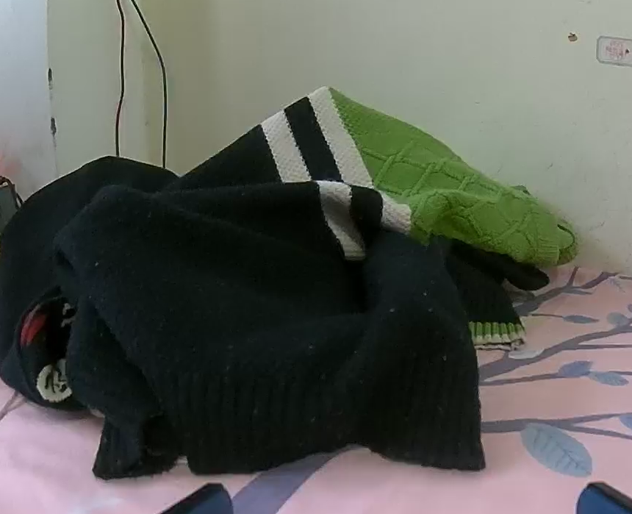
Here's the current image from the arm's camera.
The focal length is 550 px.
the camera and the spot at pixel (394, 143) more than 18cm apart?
Yes.
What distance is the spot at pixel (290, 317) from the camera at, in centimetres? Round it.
The spot at pixel (290, 317) sits about 25cm away.
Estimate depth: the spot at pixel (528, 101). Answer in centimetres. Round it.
Its depth is about 45cm.
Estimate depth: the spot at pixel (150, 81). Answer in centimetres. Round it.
The spot at pixel (150, 81) sits about 68cm away.
